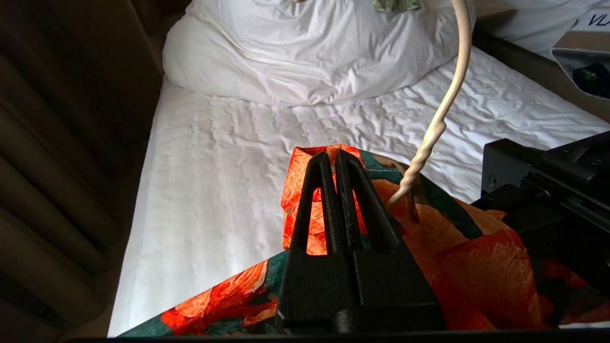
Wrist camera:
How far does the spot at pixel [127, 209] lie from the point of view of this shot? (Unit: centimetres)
157.4
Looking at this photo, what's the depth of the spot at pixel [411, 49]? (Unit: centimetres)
90.6
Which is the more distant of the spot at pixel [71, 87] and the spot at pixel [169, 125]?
spot at pixel [71, 87]
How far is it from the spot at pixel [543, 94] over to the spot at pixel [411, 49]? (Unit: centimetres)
37.8
